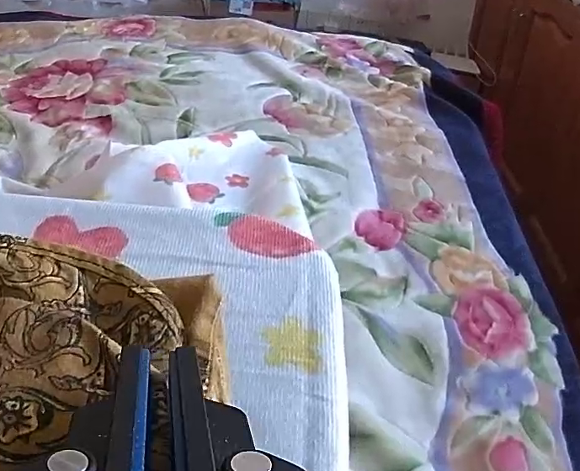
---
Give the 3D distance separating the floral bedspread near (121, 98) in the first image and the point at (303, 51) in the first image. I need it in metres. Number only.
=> 0.452
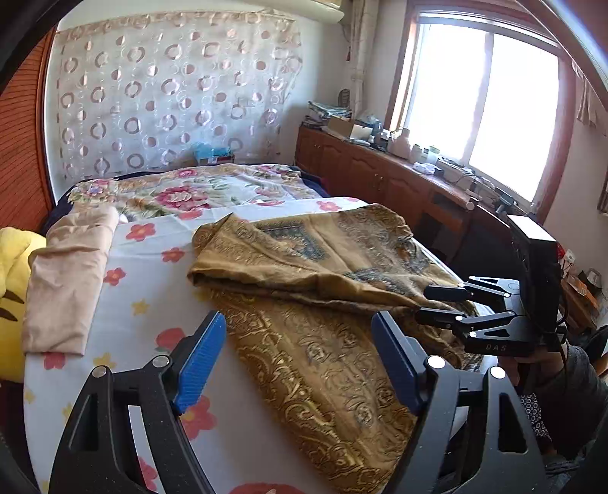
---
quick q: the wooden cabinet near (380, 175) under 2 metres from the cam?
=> yep
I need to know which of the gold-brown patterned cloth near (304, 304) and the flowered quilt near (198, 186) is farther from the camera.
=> flowered quilt
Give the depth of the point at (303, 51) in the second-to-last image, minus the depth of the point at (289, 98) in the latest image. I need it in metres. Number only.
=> -0.595
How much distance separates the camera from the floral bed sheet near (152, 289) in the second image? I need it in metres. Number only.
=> 0.234
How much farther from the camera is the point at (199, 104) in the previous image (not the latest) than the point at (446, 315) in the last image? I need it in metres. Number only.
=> 0.758
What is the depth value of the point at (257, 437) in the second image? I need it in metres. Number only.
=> 0.141
